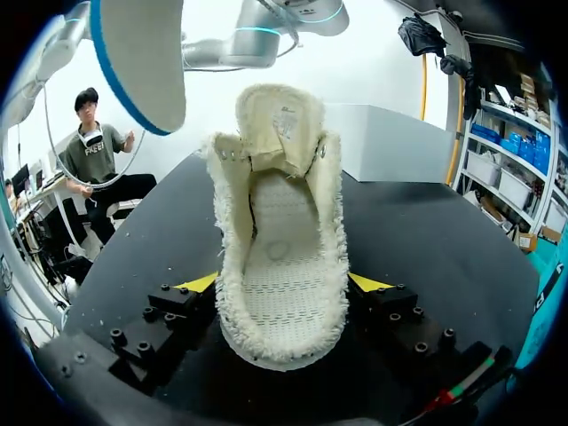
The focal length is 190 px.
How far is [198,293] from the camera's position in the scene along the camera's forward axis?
0.076 meters

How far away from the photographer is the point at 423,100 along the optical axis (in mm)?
882

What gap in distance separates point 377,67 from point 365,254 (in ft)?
4.704

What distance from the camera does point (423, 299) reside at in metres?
0.110

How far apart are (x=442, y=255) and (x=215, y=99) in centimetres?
154.0

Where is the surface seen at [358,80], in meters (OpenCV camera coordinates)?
(0.557, -1.001, 1.084)

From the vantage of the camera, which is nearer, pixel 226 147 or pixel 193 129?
pixel 226 147

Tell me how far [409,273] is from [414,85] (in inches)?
57.09

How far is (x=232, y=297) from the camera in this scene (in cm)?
7.7

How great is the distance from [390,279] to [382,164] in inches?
9.76

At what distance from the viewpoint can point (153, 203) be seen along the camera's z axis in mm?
239

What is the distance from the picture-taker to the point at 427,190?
314mm

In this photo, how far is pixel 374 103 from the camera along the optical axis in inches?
43.36

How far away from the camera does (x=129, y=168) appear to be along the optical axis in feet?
4.313

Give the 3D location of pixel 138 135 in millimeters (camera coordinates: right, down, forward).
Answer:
(-1261, -658, 1142)

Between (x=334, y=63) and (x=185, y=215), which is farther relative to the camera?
(x=334, y=63)

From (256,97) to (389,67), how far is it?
1.385 meters

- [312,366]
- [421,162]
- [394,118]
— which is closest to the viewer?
[312,366]

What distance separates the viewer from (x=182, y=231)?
184mm

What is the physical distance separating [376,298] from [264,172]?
16.3 cm

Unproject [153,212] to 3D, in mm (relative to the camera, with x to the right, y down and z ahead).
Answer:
(-186, 1, 216)

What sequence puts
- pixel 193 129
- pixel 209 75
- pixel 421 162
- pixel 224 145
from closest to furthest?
pixel 224 145 < pixel 421 162 < pixel 209 75 < pixel 193 129

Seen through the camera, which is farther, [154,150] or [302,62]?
[154,150]
